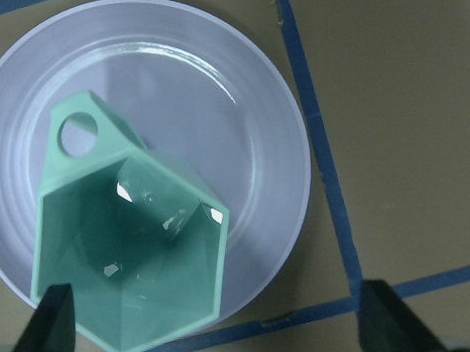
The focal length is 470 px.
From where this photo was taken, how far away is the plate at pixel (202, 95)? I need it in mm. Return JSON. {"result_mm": 282}
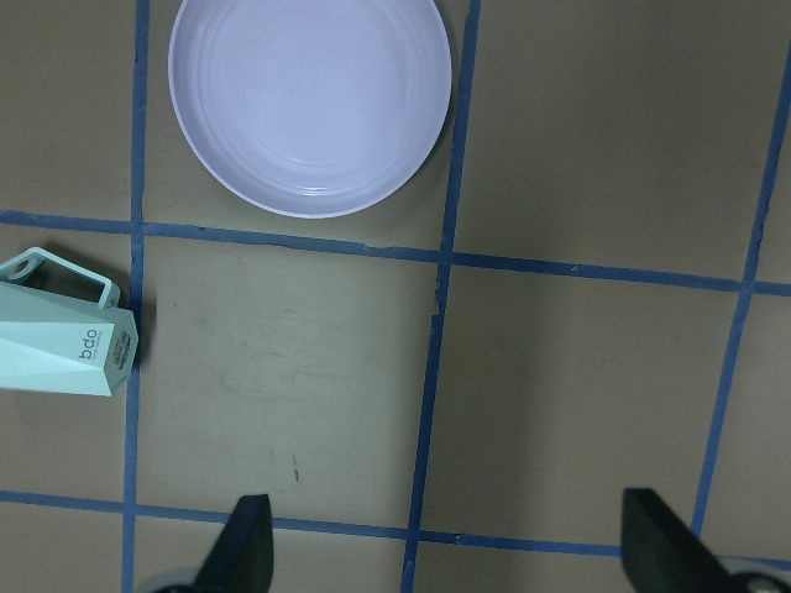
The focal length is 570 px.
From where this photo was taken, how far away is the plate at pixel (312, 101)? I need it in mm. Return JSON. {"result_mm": 428}
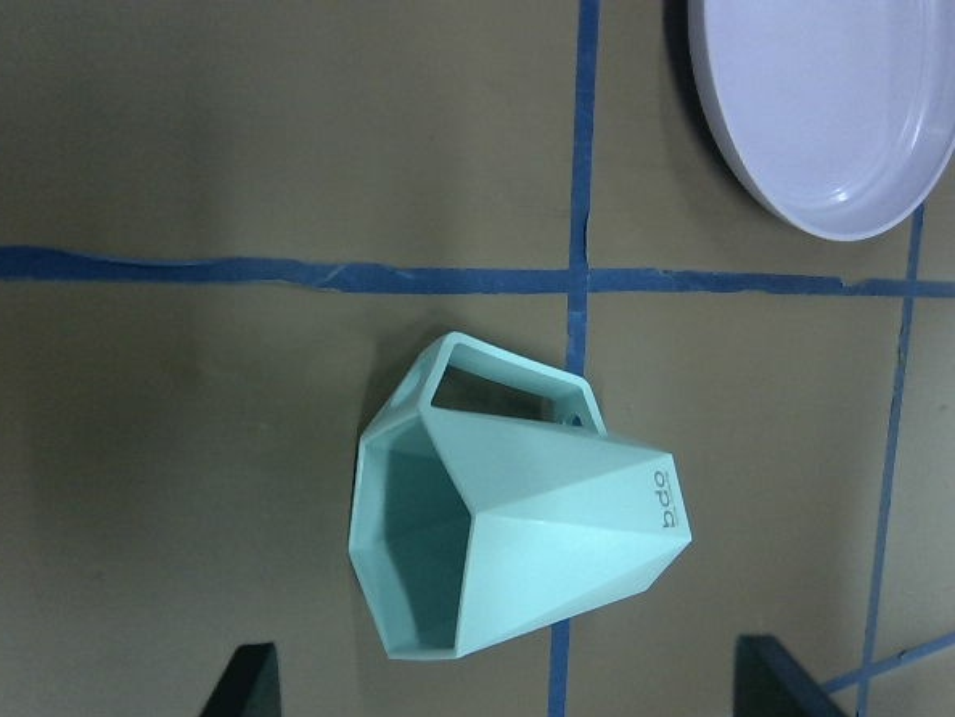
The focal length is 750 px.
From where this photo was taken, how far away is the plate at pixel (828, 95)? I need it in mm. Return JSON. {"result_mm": 366}
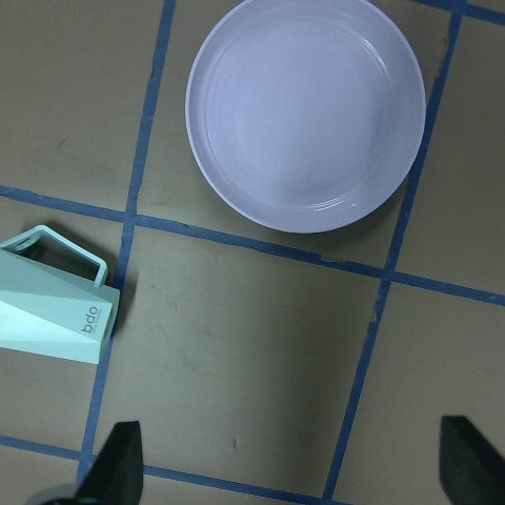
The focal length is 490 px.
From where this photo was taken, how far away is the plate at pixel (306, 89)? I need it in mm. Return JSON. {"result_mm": 423}
